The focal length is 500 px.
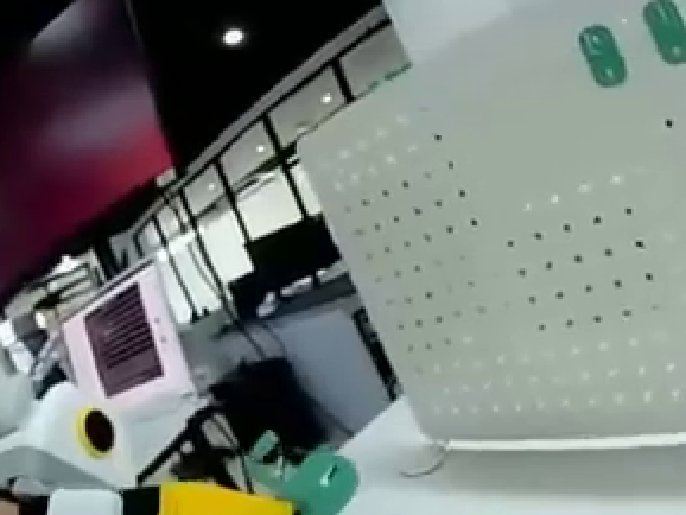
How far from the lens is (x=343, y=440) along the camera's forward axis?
256.0cm

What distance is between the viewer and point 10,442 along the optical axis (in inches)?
7.64

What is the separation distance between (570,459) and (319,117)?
4.335 meters

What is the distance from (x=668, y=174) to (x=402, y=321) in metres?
0.299

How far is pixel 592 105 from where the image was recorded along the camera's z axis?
0.310 meters

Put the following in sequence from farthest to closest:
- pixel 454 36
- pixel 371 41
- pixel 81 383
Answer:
pixel 371 41 > pixel 454 36 > pixel 81 383

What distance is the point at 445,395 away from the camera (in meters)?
0.500

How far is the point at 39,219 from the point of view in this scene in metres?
0.686

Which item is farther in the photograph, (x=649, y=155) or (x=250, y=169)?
(x=250, y=169)

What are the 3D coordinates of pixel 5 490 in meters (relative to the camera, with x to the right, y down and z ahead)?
(-0.165, 0.103, 0.180)

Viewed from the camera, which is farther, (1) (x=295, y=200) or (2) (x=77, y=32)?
(1) (x=295, y=200)

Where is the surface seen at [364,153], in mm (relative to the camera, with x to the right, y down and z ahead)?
(19, -98, 465)

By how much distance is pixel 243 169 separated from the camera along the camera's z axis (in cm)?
534.6

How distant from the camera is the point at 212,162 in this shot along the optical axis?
559.3 cm

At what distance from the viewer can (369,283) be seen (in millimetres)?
519

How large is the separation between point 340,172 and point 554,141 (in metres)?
0.220

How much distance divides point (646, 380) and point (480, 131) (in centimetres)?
24.3

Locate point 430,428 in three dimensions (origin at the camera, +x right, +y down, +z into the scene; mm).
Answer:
(96, 191, 531)

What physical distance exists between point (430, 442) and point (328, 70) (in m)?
4.112

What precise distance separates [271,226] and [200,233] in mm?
1097

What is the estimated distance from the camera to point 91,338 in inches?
33.19

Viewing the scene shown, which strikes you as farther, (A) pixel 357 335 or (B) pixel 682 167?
(A) pixel 357 335

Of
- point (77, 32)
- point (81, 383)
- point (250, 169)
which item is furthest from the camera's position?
point (250, 169)
